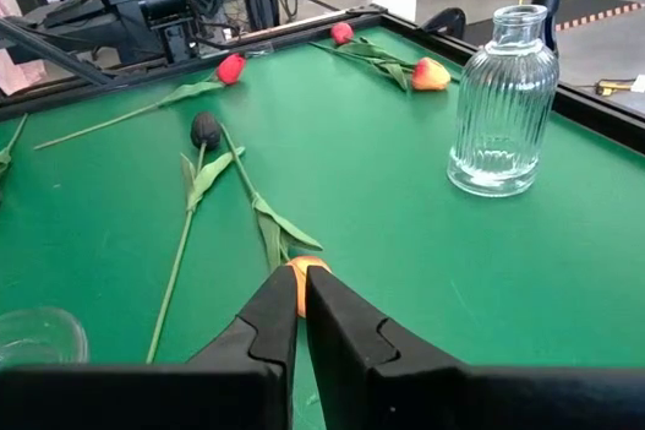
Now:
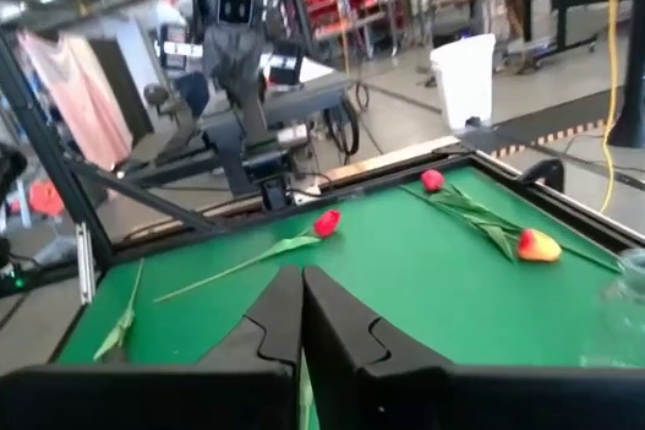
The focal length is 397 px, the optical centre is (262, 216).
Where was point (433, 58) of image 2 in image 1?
out of view
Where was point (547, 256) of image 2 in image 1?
[438, 83]
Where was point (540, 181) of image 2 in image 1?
[442, 30]
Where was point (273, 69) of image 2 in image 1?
out of view
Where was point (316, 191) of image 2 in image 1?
[222, 42]
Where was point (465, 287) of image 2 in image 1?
[360, 113]
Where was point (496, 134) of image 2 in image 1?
hidden
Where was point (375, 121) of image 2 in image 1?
hidden
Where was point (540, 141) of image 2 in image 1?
hidden
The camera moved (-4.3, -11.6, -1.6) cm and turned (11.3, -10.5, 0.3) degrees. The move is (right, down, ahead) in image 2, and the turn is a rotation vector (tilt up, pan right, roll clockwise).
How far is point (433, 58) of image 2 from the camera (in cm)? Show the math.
In image 1: out of view, so can't triangulate
Estimated depth ≈ 315.8 cm
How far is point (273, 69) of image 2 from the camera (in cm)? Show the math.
In image 1: out of view, so can't triangulate
Estimated depth ≈ 52.9 cm
